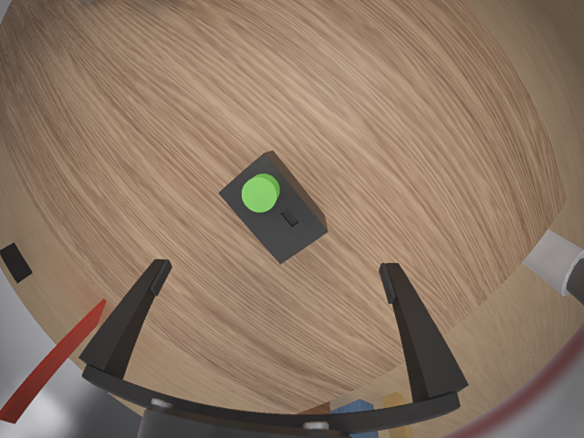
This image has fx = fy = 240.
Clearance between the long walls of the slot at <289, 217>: 7 millimetres
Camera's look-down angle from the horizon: 71 degrees
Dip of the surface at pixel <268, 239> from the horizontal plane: 0 degrees
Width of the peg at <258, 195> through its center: 23 millimetres
